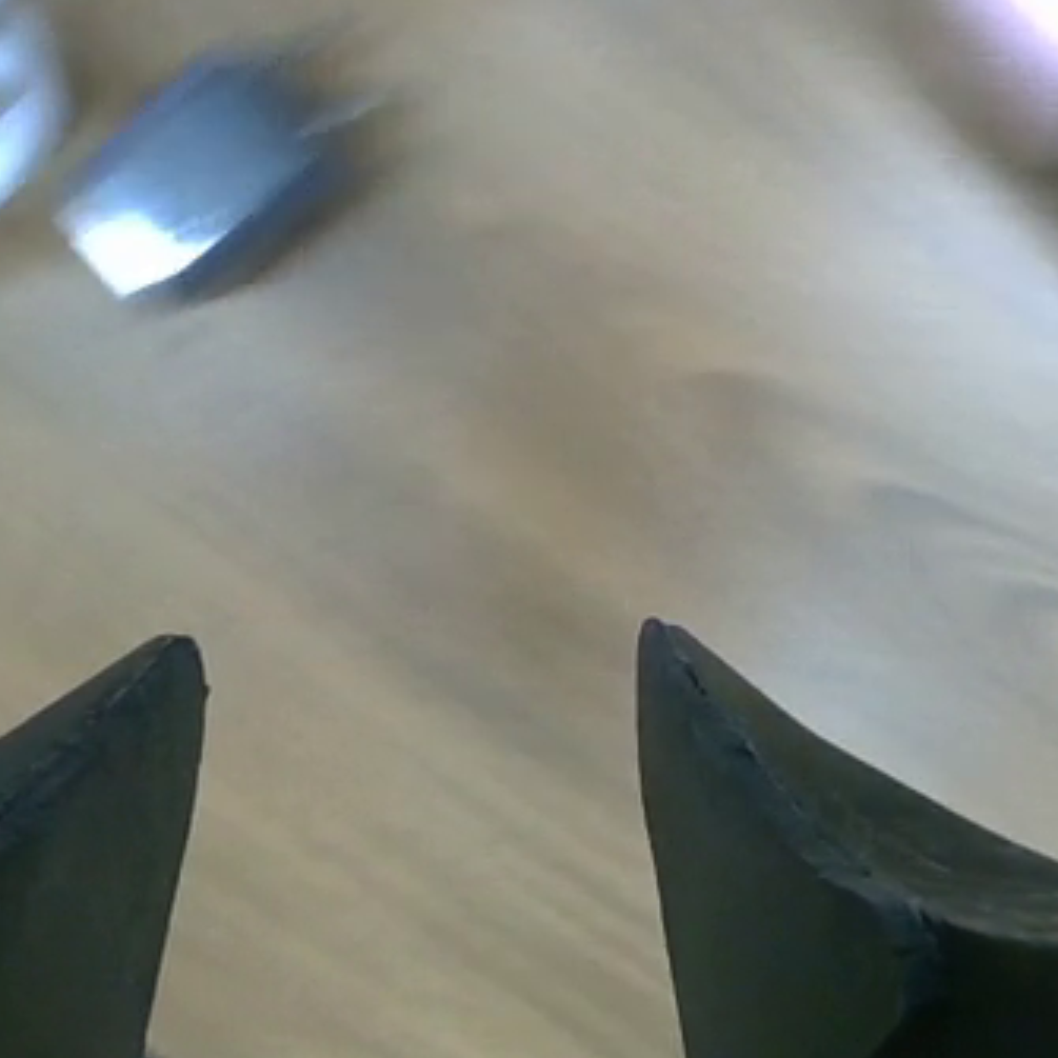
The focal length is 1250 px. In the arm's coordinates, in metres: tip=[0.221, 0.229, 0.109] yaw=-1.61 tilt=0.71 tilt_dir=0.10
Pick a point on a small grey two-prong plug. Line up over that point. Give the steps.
Small grey two-prong plug: at (235, 156)
Where the gripper would land: (488, 522)
Offset right in the image ≈ -0.037 m
Offset up in the image ≈ 0.064 m
Image right, in the arm's axes = (cos(yaw), sin(yaw)) = (cos(-1.61), sin(-1.61)) = (-0.039, -0.999)
Image up, in the arm's axes = (-sin(yaw), cos(yaw)) = (0.999, -0.039)
Move = offset right * image right + offset up * image up = -0.037 * (-0.039, -0.999) + 0.064 * (0.999, -0.039) = (0.065, 0.034) m
Target = tip + move = (0.221, 0.229) + (0.065, 0.034) = (0.286, 0.263) m
Length of the move = sqrt(0.065^2 + 0.034^2) = 0.073 m
Lined up already (within 0.02 m)? 0.073 >= 0.02, so no
